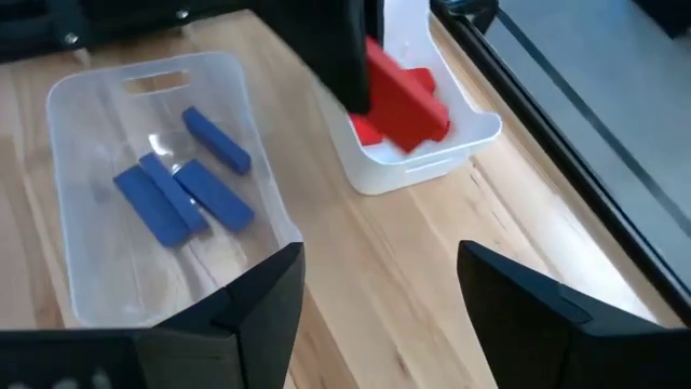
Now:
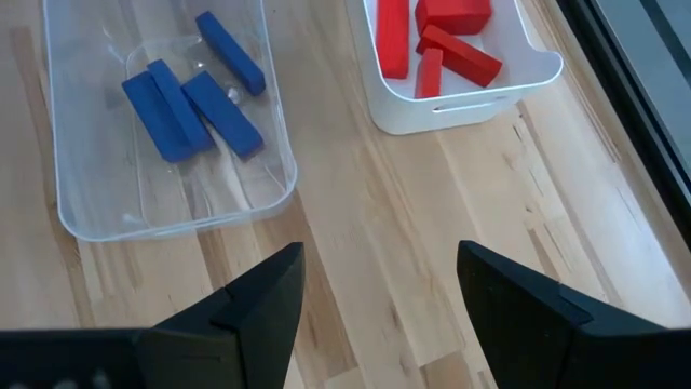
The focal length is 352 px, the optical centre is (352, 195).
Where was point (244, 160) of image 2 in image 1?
[237, 235]
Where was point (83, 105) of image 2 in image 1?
[70, 203]
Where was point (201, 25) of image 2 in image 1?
[186, 119]
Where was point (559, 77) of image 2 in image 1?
[500, 133]
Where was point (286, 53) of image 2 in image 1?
[265, 135]
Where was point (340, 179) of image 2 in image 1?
[330, 242]
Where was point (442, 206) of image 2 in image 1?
[424, 253]
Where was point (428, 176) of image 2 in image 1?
[407, 228]
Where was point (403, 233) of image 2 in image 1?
[395, 283]
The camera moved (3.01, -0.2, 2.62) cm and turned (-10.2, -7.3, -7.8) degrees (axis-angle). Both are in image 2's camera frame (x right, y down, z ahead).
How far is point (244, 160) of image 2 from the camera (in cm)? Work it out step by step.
Same point in image 1: (237, 235)
Lens distortion: small
With the camera's turn undone = (237, 235) rotated by (10.2, 7.3, 7.8) degrees = (285, 160)
Shift in x = 285 − 244 = 41 px
Pixels from centre = 285 − 352 = -67 px
Depth = (focal length × move right − pixels from centre × move ahead) ÷ shift = (352 × 3.01 − (-67) × 2.62) ÷ 41 = (1059.52 − (-175.54)) ÷ 41 = 1235.06 ÷ 41 = 30.1 cm
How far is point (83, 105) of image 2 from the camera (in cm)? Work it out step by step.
Same point in image 1: (70, 203)
Lens distortion: small
With the camera's turn undone = (70, 203) rotated by (10.2, 7.3, 7.8) degrees = (138, 109)
Shift in x = 138 − 83 = 55 px
Pixels from centre = 138 − 352 = -214 px
Depth = (focal length × move right − pixels from centre × move ahead) ÷ shift = (352 × 3.01 − (-214) × 2.62) ÷ 55 = (1059.52 − (-560.68)) ÷ 55 = 1620.2 ÷ 55 = 29.5 cm
